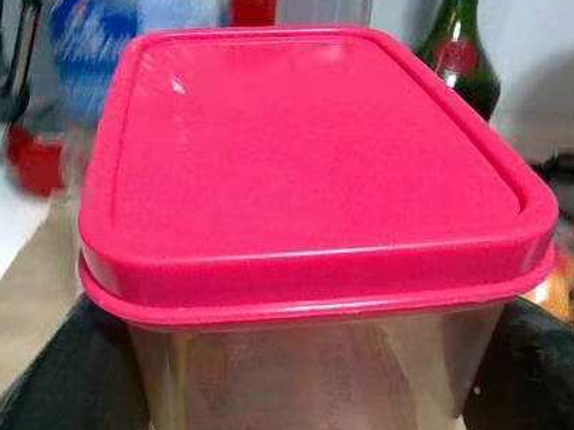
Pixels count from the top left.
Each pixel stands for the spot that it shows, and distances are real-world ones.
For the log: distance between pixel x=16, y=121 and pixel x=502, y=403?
~16.5 inches

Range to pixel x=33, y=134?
~16.4 inches

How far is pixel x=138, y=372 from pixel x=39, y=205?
~14.4 inches

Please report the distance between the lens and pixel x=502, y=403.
~3.2 inches

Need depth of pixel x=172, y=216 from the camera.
~2.9 inches

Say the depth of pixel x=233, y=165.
~3.5 inches

